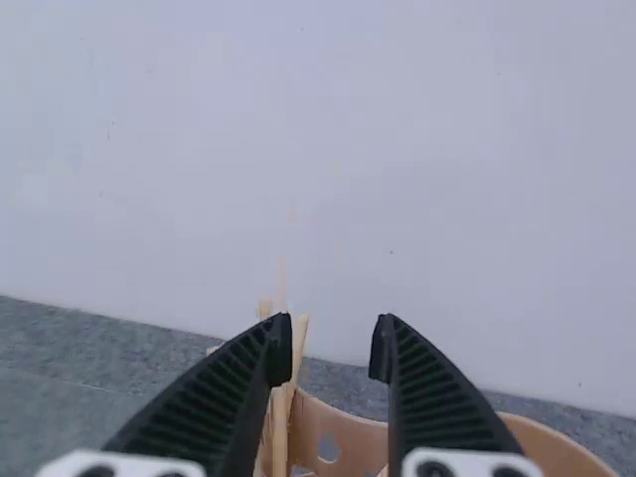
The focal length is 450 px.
point x=79, y=234 camera depth: 0.415 m
point x=168, y=453 camera depth: 0.078 m
point x=184, y=261 camera depth: 0.425 m
point x=170, y=39 camera depth: 0.342 m
